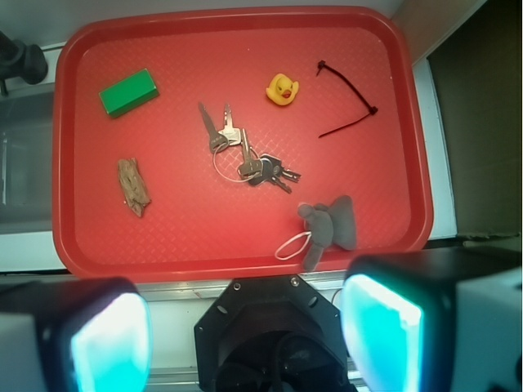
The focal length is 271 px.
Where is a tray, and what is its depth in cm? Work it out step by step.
Location: (73, 204)
Edges: (54, 153), (421, 134)
Size in the image = √((421 - 54)² + (153 - 134)²) = 367 px
Real size ≈ 40.0 cm
Depth = focal length · real size / size in the image = 271 · 40.0 / 367 = 29.5 cm
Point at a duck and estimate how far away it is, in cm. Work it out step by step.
Location: (284, 88)
Edges: (269, 83), (294, 97)
Size in the image = √((294 - 269)² + (97 - 83)²) = 29 px
Real size ≈ 3.1 cm
Depth = focal length · real size / size in the image = 271 · 3.1 / 29 = 29.0 cm
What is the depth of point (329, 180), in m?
0.294
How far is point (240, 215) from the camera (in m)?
0.286
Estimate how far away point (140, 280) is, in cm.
27.0
